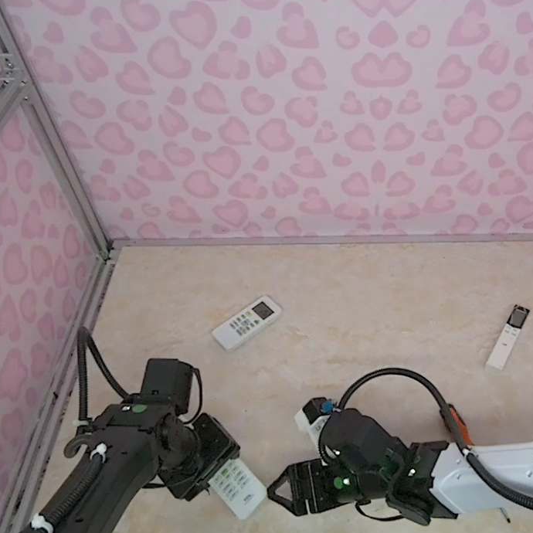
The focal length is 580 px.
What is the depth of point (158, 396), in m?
0.691
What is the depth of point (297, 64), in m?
0.975
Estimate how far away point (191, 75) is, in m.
0.978
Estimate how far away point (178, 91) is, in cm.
99.7
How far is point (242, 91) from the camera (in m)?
1.004
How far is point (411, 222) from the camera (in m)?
1.233
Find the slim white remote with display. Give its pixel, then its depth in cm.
(510, 331), 106.0 cm
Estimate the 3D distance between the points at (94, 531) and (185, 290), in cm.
70.5
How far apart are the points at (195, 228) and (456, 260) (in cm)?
55.8
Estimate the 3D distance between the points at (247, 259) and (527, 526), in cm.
72.0
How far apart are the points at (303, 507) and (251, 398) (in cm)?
27.8
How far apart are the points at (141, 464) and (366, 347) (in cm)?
54.2
